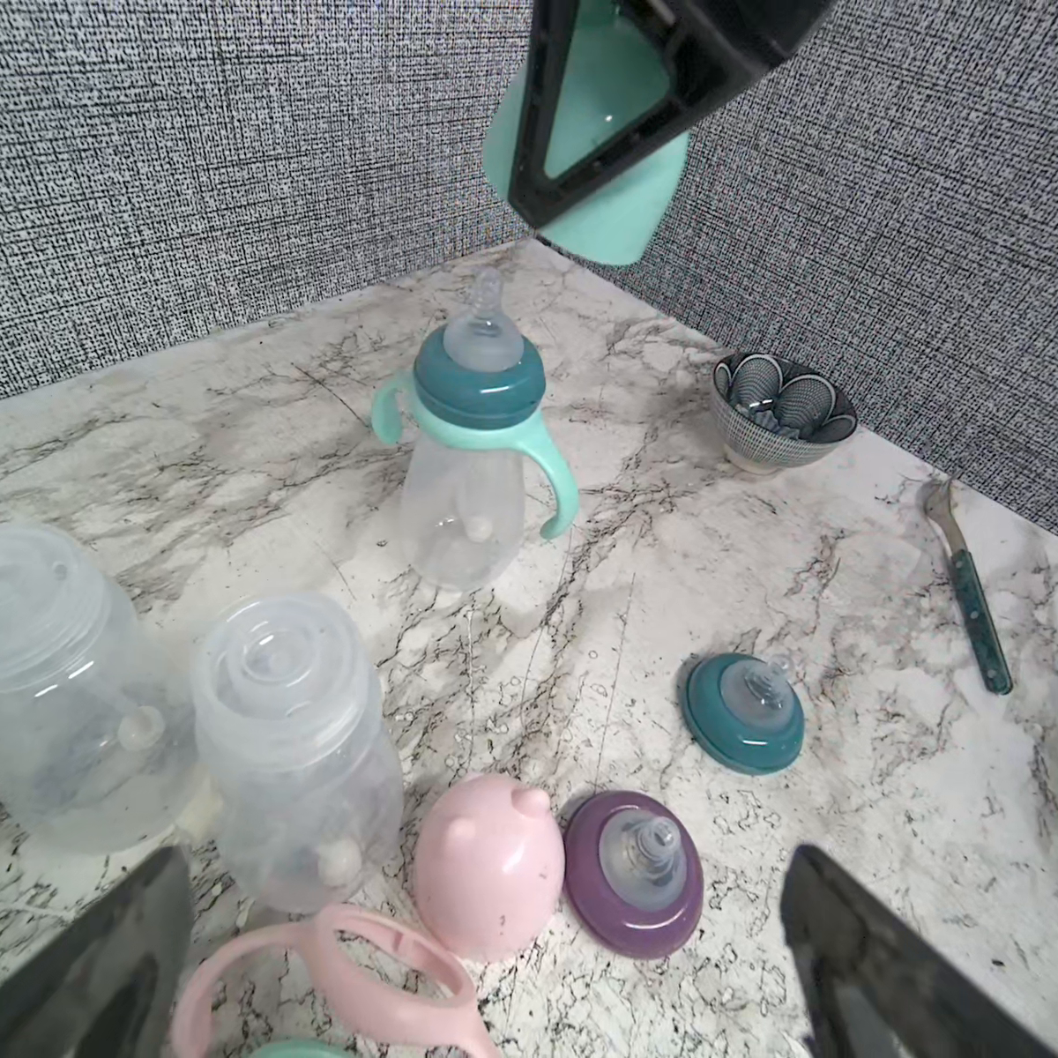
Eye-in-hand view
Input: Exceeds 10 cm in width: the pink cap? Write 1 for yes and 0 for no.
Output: 0
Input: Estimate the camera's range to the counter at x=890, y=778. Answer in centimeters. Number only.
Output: 32.8
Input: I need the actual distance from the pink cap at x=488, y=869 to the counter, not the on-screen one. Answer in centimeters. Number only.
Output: 24.6
